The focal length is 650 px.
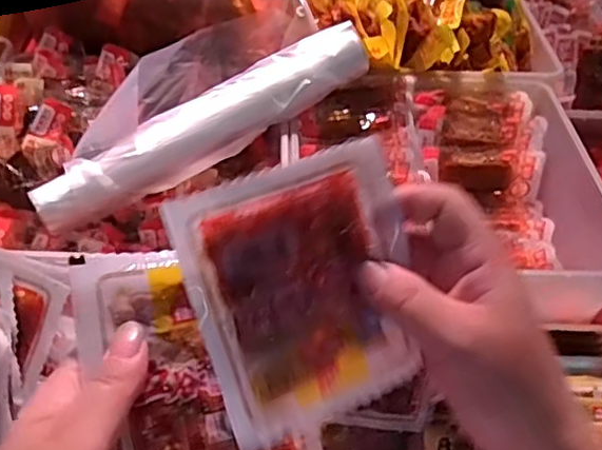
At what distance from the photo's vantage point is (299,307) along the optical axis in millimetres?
275

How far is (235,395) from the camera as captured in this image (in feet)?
0.887

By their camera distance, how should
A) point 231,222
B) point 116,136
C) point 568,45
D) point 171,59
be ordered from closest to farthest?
1. point 231,222
2. point 116,136
3. point 171,59
4. point 568,45

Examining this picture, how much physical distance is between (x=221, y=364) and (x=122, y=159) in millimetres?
358

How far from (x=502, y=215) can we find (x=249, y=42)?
0.331 m

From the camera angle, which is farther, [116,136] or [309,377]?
[116,136]

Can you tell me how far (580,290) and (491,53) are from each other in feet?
0.992

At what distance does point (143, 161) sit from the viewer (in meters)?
0.590

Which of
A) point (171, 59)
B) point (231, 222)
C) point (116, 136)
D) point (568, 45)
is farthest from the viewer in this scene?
point (568, 45)

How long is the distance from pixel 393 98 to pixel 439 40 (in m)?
0.077

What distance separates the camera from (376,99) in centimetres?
72.9

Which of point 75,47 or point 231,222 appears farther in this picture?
point 75,47

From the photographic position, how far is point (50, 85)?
0.634 m

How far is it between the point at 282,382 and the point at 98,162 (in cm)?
36.7

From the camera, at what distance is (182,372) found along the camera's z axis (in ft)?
0.913

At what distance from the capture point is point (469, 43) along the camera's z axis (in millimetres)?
747

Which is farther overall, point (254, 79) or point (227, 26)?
point (227, 26)

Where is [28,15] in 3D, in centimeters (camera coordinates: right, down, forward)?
(-29.3, -22.6, 69.5)

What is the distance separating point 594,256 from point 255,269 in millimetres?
429

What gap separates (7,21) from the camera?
0.696 metres

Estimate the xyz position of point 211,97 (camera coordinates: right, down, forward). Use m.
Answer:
(-0.084, -0.119, 0.607)

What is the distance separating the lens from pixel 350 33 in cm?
66.1

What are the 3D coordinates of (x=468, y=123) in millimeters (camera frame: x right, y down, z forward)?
(185, -112, 717)
